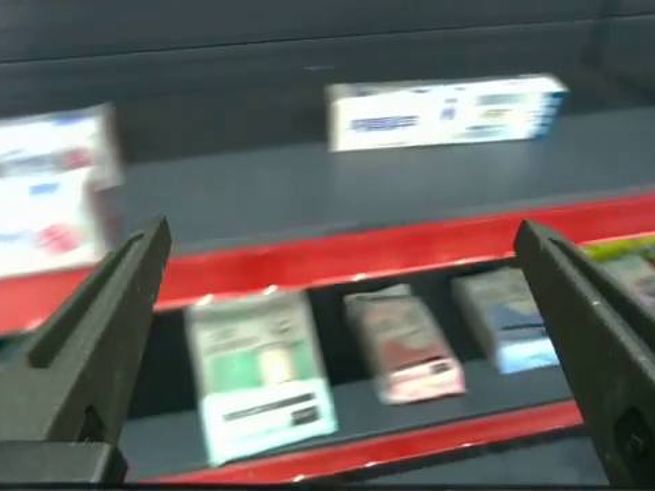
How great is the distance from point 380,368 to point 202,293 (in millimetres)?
431

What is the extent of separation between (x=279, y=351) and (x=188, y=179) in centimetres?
33.9

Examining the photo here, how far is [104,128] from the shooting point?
393 mm

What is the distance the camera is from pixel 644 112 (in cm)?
51.4

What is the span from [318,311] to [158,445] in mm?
337

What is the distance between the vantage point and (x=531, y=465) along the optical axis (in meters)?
1.021

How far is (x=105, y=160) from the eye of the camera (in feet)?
1.293

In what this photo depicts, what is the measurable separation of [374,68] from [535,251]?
0.541m

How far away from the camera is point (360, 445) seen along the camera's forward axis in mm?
651

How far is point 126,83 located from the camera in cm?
55.3

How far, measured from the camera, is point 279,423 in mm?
632

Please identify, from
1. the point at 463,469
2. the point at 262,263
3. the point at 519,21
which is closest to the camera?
the point at 262,263

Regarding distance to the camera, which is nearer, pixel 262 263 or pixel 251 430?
pixel 262 263

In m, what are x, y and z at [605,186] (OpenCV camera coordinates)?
(0.242, -0.052, 0.397)

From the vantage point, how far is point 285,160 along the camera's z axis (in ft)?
1.446

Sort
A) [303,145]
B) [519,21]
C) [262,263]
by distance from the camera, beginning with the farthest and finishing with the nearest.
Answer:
1. [519,21]
2. [303,145]
3. [262,263]

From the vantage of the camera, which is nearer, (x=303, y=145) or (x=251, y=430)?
(x=303, y=145)

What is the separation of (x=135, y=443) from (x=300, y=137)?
1.733 feet

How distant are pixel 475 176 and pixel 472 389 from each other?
43.8 cm

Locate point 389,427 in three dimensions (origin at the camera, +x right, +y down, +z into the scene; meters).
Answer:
(0.092, 0.275, 0.666)

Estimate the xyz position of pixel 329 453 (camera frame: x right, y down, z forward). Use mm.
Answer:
(2, 305, 645)

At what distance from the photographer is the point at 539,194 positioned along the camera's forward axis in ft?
1.276

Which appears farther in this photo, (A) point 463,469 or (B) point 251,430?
(A) point 463,469
